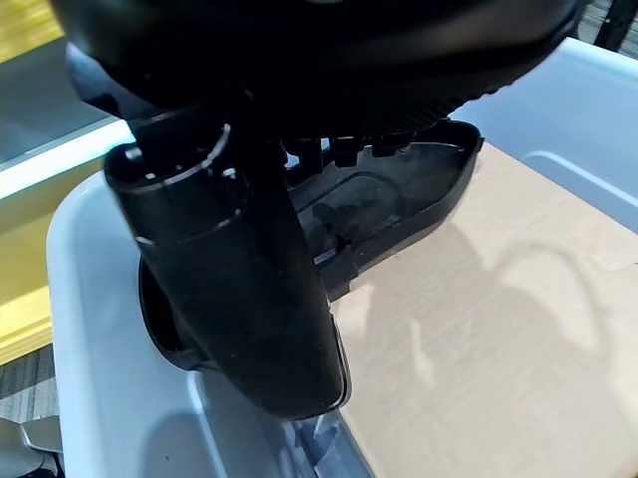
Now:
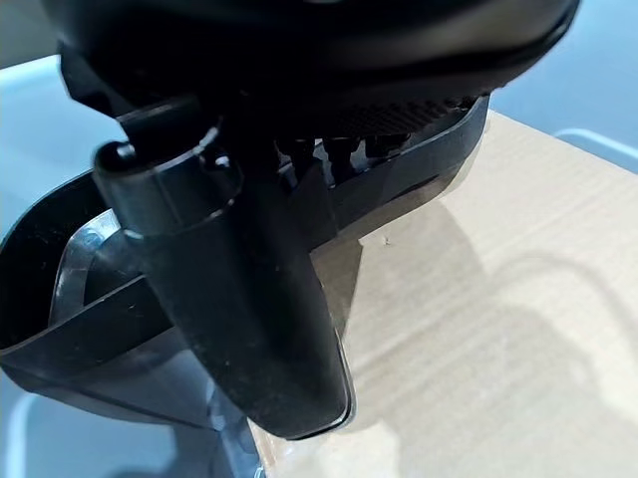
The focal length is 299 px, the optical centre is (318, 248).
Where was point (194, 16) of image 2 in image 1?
on the gripper
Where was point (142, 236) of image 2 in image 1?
on the gripper
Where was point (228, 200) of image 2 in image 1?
on the gripper
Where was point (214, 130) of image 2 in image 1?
on the gripper
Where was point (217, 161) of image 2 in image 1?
on the gripper
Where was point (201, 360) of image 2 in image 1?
on the gripper
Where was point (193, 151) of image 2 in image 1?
on the gripper
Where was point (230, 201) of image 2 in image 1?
on the gripper
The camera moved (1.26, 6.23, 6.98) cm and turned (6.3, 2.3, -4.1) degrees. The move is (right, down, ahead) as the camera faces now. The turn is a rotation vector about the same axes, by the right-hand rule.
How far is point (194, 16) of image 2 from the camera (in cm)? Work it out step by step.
In image 1: it moves with the camera, so can't triangulate
Estimated depth ≈ 4.1 cm
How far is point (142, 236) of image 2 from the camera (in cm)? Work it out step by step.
In image 1: it moves with the camera, so can't triangulate
Estimated depth ≈ 4.7 cm
